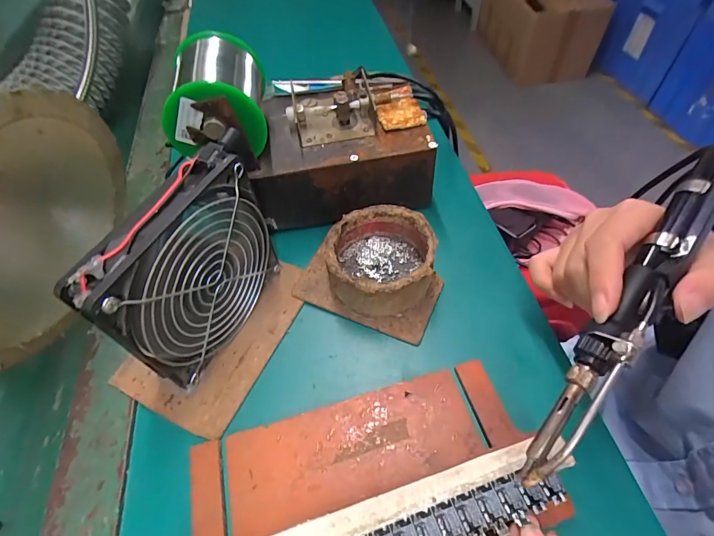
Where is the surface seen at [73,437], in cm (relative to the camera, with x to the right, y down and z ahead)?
(-19.3, 11.5, 26.4)

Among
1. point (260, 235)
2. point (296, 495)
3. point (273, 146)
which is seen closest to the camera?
point (296, 495)

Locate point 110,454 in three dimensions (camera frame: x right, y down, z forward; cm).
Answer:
(-16.2, 12.2, 25.5)

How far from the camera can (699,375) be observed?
23.7 centimetres

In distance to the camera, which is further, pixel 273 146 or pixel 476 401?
pixel 273 146

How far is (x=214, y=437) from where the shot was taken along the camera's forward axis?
0.257 meters

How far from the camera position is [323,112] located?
1.097ft

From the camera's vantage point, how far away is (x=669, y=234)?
0.202 meters

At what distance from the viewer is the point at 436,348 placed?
0.286 m

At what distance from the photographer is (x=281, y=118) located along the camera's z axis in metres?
0.337

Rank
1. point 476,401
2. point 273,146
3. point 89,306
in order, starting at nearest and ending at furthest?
1. point 89,306
2. point 476,401
3. point 273,146

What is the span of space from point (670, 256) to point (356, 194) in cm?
22.0

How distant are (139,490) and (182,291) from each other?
0.430 ft

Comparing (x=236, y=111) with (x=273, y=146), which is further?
(x=273, y=146)

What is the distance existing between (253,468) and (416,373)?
4.81 inches

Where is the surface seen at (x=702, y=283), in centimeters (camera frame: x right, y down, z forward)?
(16.3, 0.7, 18.3)

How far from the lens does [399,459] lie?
237 millimetres

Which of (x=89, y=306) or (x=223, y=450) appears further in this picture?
(x=223, y=450)

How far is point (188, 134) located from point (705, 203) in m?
0.315

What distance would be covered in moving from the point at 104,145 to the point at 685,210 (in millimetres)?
377

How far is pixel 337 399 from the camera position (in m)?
0.267

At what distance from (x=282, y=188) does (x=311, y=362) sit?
5.56 inches

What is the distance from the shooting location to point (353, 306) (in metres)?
0.299
